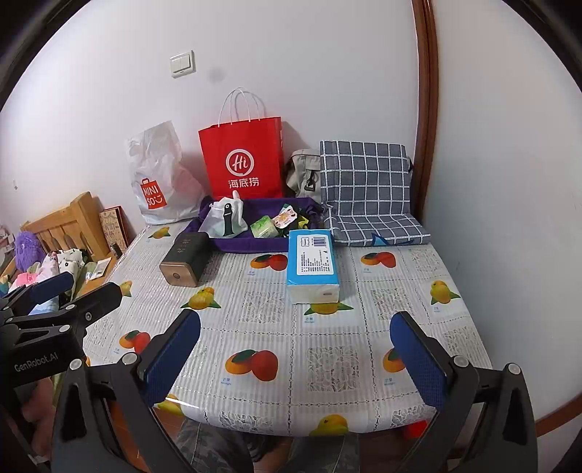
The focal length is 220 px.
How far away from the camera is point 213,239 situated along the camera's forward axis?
514 millimetres

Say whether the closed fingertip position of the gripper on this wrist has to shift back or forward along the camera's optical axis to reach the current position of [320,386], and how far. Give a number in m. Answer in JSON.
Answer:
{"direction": "forward", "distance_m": 0.151}

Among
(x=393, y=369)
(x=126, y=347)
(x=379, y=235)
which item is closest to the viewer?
(x=393, y=369)

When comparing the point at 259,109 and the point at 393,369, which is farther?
the point at 259,109

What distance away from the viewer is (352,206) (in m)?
0.60

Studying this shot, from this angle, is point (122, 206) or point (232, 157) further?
point (122, 206)

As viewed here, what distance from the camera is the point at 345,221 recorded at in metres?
0.58

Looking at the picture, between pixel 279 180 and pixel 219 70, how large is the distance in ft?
1.42

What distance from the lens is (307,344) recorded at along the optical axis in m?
0.34

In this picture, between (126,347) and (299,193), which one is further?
(299,193)

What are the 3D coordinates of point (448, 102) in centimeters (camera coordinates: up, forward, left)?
(44.4, 45.8, -46.8)

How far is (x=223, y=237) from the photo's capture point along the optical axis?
1.823 ft

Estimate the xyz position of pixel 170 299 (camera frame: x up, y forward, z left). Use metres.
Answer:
(-0.111, 0.418, 0.268)

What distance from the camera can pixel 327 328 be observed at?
1.175ft

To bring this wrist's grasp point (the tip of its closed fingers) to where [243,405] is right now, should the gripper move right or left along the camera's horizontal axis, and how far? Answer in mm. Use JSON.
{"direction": "left", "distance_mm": 76}

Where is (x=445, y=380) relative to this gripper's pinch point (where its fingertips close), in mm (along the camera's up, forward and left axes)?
(-11, -73, -52)

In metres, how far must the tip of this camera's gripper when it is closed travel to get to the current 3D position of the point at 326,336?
0.25

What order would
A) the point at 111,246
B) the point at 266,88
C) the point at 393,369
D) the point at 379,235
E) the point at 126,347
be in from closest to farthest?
1. the point at 393,369
2. the point at 126,347
3. the point at 379,235
4. the point at 266,88
5. the point at 111,246

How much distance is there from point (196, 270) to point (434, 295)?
49.7 cm

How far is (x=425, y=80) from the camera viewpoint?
484mm

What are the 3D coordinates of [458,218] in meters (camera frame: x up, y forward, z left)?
(0.086, 0.537, -0.484)

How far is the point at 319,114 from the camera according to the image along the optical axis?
24.63 inches

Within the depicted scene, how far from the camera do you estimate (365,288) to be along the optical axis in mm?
426

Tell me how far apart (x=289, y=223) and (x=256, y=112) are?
0.40m

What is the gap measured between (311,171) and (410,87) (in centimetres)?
47.2

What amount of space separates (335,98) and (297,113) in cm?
13.1

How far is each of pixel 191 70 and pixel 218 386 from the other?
0.85 meters
